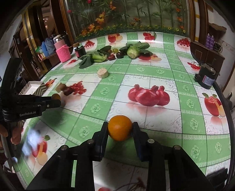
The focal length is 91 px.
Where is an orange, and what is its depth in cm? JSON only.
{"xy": [119, 127], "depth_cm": 9.6}
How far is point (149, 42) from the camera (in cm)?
38.4
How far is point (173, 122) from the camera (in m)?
0.135
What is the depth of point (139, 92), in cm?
19.1
